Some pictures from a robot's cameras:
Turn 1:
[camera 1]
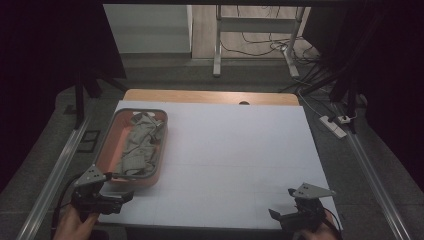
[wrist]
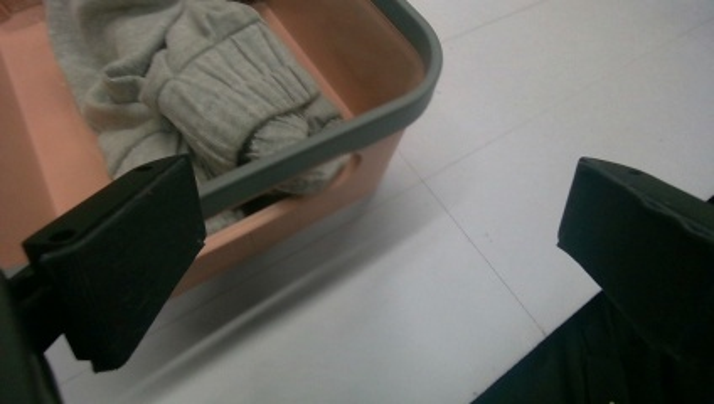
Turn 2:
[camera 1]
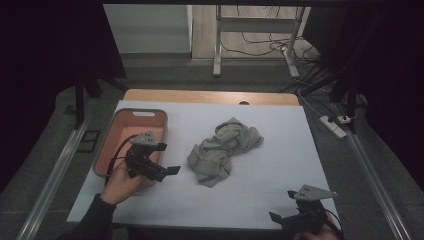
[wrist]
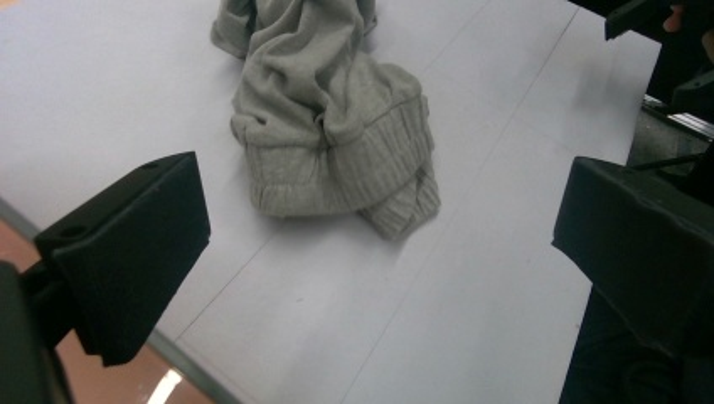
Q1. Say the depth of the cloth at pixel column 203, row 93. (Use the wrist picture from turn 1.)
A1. 13.9 cm.

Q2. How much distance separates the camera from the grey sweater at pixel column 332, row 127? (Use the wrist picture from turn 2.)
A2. 20.3 cm.

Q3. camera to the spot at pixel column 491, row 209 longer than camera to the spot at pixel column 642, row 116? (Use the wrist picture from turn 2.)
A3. No.

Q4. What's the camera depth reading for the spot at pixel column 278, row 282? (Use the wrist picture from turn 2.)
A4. 22.5 cm.

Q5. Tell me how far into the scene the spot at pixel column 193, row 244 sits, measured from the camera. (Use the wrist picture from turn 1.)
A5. 8.3 cm.

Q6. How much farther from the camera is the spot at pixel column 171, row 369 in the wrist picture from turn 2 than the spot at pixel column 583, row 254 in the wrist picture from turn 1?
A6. 10.6 cm.

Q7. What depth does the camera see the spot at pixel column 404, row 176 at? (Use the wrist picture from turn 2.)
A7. 22.3 cm.

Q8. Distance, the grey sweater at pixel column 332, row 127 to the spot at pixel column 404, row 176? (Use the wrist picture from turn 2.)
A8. 5.4 cm.

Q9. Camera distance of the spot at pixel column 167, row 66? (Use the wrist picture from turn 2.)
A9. 29.7 cm.

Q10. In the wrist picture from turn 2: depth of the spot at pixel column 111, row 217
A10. 6.2 cm.

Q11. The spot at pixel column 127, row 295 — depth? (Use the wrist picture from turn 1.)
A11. 6.4 cm.

